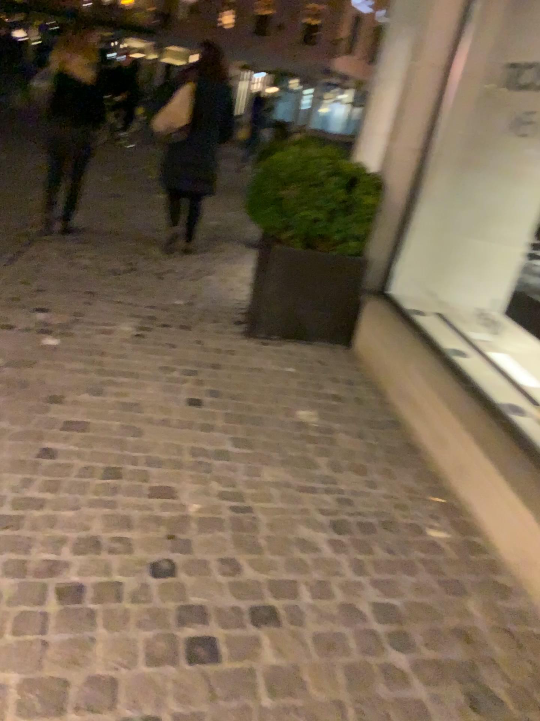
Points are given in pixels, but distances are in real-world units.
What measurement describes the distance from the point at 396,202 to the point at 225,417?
1.90 metres

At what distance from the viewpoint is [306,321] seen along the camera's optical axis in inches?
144

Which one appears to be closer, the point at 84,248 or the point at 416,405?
the point at 416,405

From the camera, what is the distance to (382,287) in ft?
12.9

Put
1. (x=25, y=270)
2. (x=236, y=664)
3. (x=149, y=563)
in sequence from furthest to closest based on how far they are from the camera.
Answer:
(x=25, y=270) → (x=149, y=563) → (x=236, y=664)

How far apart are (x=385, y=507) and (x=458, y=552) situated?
0.30 metres

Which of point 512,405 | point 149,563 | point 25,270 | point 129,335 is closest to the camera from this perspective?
point 149,563

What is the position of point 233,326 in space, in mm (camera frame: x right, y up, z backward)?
(-226, 164, -3758)

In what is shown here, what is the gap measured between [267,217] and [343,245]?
0.48 m

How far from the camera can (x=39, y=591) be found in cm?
156

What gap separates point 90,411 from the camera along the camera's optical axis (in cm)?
244

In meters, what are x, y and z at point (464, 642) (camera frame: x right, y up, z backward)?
(0.54, -0.81, -1.65)

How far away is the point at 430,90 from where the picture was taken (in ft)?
11.4

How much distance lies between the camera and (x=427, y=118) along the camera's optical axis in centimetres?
355

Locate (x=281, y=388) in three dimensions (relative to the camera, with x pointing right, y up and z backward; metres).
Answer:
(0.06, -0.18, -3.04)

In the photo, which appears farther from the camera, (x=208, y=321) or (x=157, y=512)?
(x=208, y=321)

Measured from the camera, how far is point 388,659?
60.9 inches

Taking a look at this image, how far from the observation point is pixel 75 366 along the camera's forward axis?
9.20 feet

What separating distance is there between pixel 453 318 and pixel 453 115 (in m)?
1.22

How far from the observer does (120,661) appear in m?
1.40

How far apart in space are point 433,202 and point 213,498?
2.57 m

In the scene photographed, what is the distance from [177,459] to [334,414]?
3.04ft

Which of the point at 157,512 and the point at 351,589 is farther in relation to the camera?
the point at 157,512
